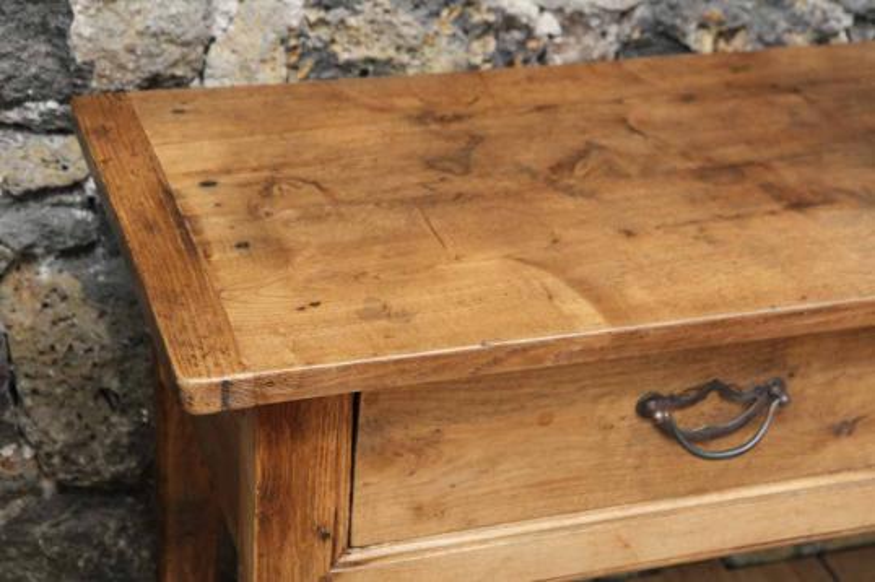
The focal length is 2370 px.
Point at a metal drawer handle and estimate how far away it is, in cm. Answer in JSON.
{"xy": [716, 431], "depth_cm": 199.6}
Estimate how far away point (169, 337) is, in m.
1.808
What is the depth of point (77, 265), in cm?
235.9
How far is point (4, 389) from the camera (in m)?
2.391
